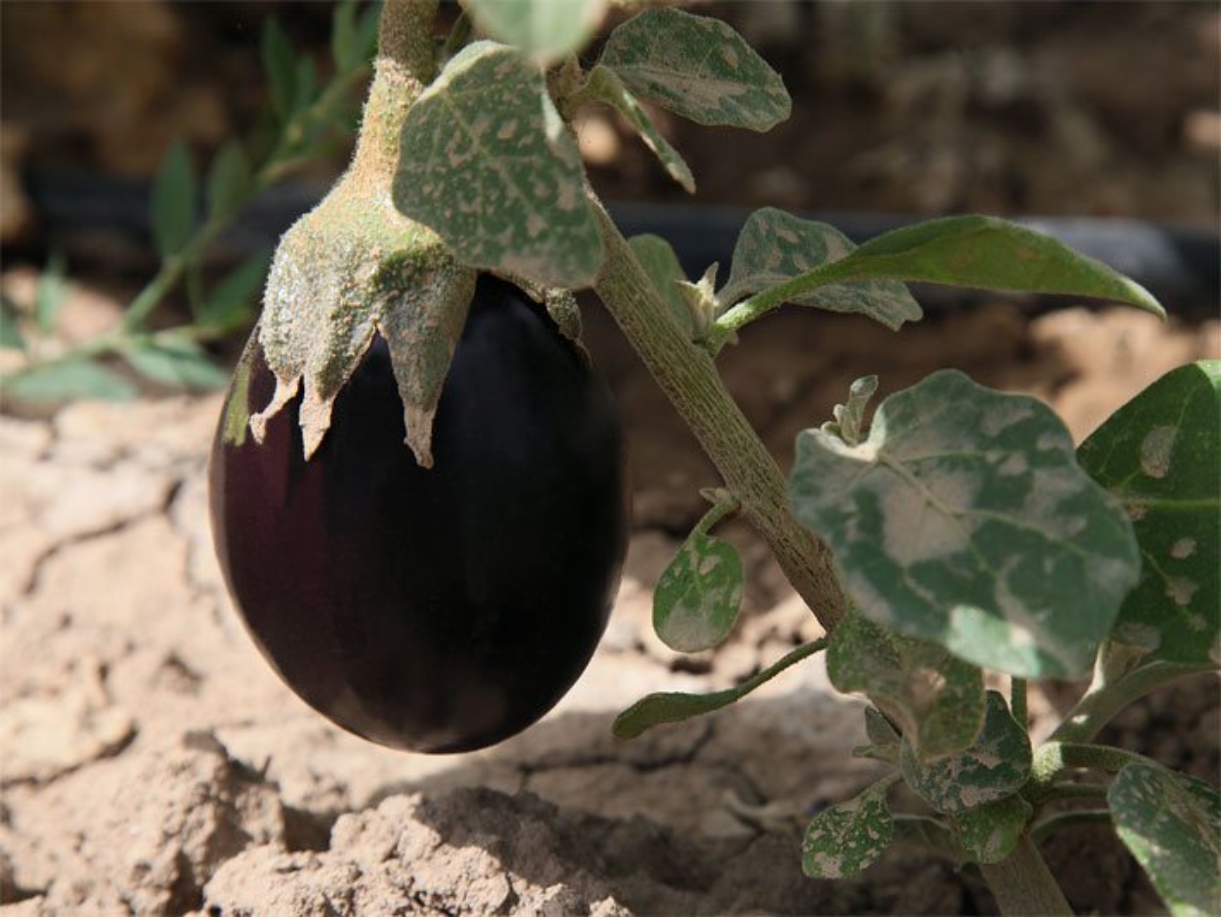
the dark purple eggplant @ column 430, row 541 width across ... 4 in
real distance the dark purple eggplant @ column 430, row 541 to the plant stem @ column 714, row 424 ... 3 in
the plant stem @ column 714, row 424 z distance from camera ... 24 in
